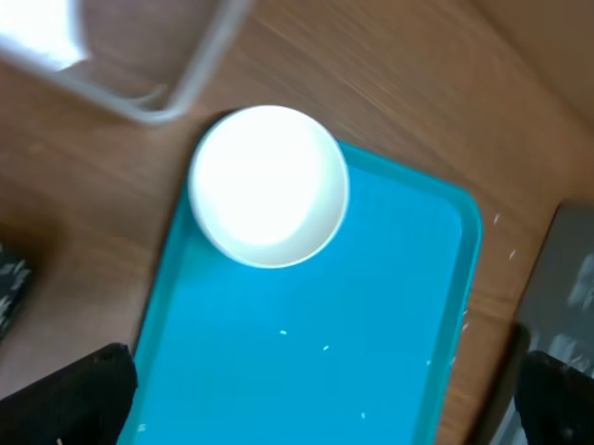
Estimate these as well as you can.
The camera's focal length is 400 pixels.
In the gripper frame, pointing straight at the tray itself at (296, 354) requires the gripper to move down.
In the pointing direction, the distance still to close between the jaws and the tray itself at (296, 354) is 20.5 centimeters.
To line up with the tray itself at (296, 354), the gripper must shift left.
